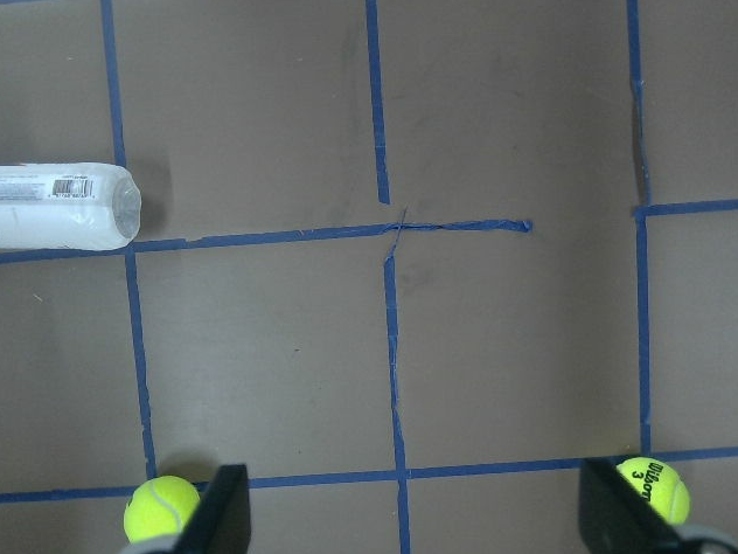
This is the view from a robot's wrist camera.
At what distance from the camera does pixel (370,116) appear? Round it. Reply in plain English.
The distance between the lens and pixel (370,116) is 50 centimeters.
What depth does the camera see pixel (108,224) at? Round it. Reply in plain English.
Along the camera's viewing axis, pixel (108,224) is 44 centimeters out.
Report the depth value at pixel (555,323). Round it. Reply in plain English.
Pixel (555,323) lies at roughly 51 centimeters from the camera.
